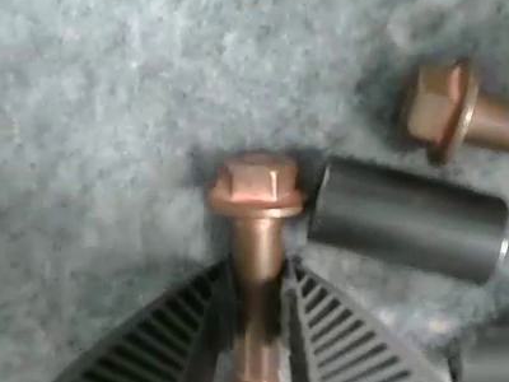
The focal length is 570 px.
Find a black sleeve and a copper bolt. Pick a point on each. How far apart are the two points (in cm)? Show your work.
Black sleeve: pixel (407, 220), depth ≈ 10.2 cm
Copper bolt: pixel (253, 327), depth ≈ 11.1 cm
Gap across the image ≈ 3.5 cm
Depth gap = 11.1 − 10.2 = 0.9 cm
Straight-line distance = √(gap across the image² + depth gap²) = √(3.5² + 0.9²) = 3.6 cm
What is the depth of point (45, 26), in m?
0.118
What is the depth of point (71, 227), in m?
0.125
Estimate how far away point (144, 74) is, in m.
0.117
